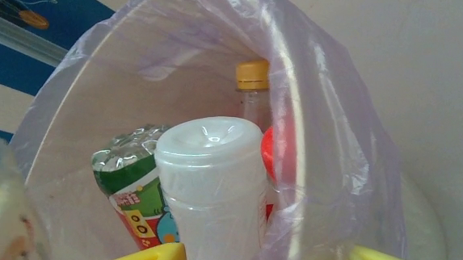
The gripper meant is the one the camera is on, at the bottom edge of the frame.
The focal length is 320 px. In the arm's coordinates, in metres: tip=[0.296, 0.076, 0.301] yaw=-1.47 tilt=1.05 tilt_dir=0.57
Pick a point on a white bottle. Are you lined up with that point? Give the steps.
White bottle: at (209, 161)
Spot straight below the gripper: (259, 258)
Gap right in the picture ≈ -0.039 m
Gap up in the picture ≈ 0.044 m
Picture right, in the arm's axes = (cos(yaw), sin(yaw)) = (cos(-1.47), sin(-1.47)) = (0.101, -0.995)
Picture up, in the arm's axes = (-sin(yaw), cos(yaw)) = (0.995, 0.101)
Move = gap right · picture right + gap up · picture up = -0.039 · (0.101, -0.995) + 0.044 · (0.995, 0.101) = (0.040, 0.043) m
Goal = tip + move = (0.296, 0.076) + (0.040, 0.043) = (0.336, 0.119) m
Length of the move = √(0.040² + 0.043²) = 0.059 m
Lined up (within 0.02 m)? 0.059 ≥ 0.02, so no
